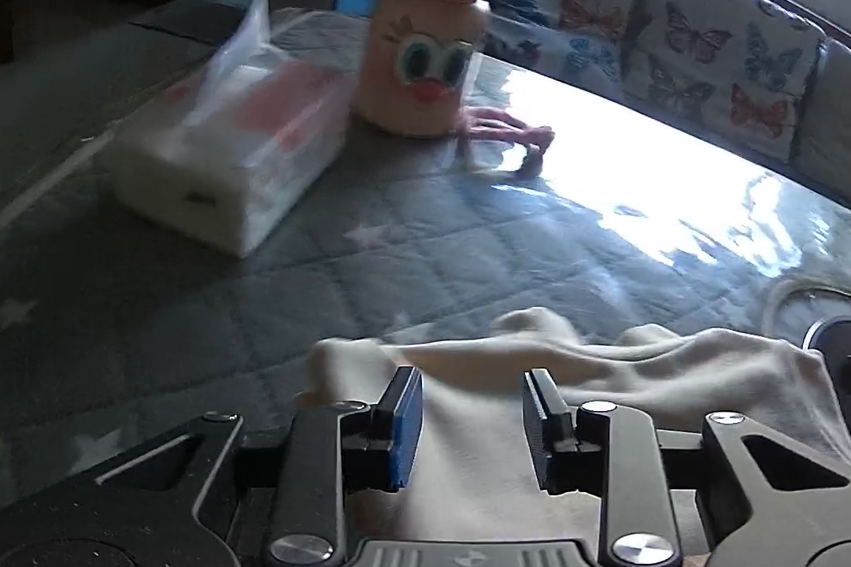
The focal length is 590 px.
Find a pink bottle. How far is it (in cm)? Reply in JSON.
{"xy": [431, 19], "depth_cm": 35.5}
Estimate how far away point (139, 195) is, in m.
0.26
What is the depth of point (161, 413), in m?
0.20
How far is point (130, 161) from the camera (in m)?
0.25
